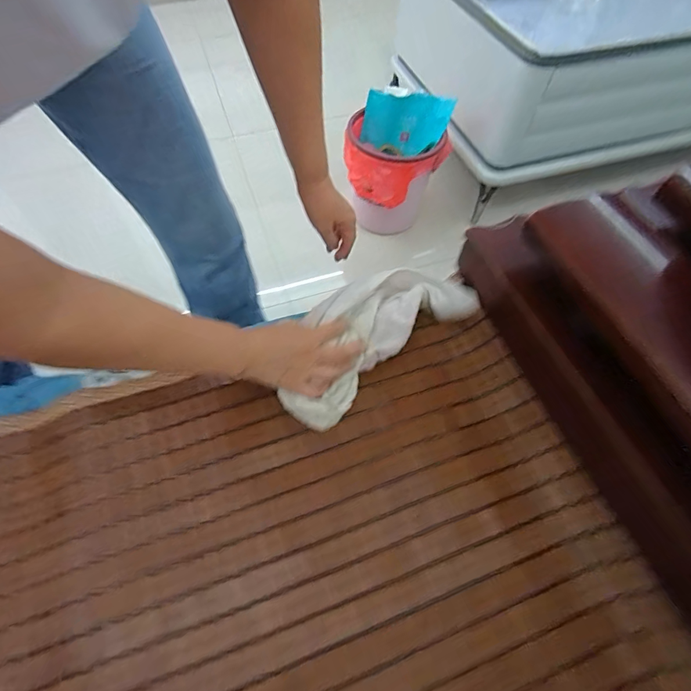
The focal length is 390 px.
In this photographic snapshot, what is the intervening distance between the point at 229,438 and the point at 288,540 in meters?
0.14

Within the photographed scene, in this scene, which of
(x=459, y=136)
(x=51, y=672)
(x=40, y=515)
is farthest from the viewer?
(x=459, y=136)

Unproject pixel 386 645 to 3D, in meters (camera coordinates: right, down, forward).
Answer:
(0.041, 0.300, 0.400)

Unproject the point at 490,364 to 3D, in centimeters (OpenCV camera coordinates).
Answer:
(19.5, 2.6, 53.3)

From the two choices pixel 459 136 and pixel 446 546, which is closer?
pixel 446 546

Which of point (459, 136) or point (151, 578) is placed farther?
point (459, 136)

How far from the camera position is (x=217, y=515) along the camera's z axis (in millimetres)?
440

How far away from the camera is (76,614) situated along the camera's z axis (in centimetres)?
40.0

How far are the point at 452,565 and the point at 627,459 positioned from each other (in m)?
0.21

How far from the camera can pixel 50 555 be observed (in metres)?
0.42

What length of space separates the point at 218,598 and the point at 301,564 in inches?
3.56

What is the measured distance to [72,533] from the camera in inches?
17.03

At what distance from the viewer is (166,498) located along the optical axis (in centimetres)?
44.7

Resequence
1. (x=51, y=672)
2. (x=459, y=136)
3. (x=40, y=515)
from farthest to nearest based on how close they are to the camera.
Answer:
(x=459, y=136) > (x=40, y=515) > (x=51, y=672)

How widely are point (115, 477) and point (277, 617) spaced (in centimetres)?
24.1

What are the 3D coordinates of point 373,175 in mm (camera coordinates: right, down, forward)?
(76, -474, 1079)

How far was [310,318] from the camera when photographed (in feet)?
1.69

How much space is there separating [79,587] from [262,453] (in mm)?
228

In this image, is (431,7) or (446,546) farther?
(431,7)

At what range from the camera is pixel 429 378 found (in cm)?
53.1

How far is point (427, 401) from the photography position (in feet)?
1.70

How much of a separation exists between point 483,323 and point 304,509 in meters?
0.34

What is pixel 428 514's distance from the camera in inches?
17.87
